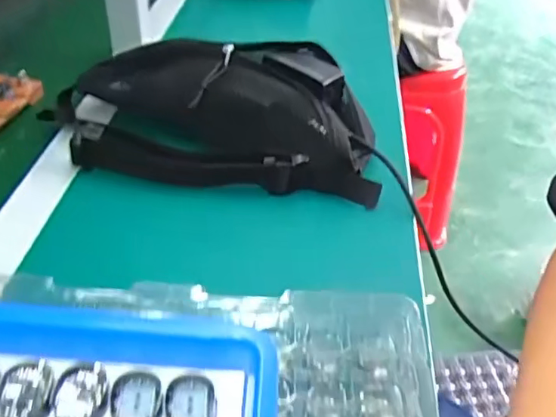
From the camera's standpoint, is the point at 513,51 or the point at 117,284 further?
the point at 513,51

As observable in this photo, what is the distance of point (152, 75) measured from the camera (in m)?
0.531

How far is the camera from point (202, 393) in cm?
27.6

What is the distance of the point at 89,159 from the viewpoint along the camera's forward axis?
482 mm

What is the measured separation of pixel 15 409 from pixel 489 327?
1.170m

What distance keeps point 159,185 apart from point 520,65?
185.2 cm

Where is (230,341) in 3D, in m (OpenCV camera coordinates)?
(-0.024, 0.069, 0.284)

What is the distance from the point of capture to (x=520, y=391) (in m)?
0.262

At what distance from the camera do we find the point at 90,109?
53.1 cm

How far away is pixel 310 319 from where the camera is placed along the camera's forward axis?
1.112 feet

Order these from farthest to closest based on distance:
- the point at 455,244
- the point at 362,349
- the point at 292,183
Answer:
the point at 455,244, the point at 292,183, the point at 362,349

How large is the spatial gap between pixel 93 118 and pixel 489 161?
1.402m

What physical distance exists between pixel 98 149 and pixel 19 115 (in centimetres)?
15.1

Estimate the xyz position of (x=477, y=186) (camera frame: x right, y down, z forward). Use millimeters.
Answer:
(555, -60, 1537)

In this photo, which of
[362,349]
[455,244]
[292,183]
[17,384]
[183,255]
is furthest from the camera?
[455,244]

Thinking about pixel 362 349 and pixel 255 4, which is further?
pixel 255 4

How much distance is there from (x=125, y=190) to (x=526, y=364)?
0.352 metres

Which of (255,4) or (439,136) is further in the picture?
(439,136)

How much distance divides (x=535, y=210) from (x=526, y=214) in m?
0.042

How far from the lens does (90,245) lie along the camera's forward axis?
535mm

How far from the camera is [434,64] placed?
110.1 centimetres

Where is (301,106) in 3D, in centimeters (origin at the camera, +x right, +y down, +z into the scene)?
(2.1, -9.1, 49.3)

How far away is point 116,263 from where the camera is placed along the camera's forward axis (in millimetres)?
545
